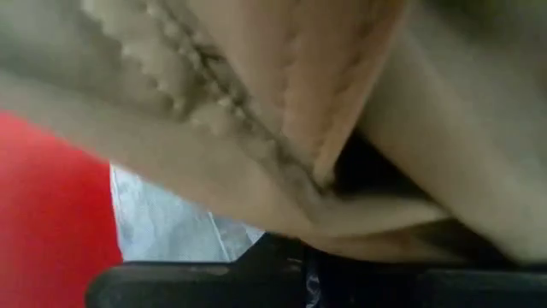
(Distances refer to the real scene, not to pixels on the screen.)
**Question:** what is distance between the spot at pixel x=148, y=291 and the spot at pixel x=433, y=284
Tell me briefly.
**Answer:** Close to 1.4 inches.

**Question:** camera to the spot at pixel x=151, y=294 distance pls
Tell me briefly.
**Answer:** Approximately 1.4 inches.

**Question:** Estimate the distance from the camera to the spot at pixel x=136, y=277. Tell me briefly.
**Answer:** Around 1.4 inches.

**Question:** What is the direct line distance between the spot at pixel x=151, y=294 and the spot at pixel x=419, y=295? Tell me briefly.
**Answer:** roughly 1.4 inches

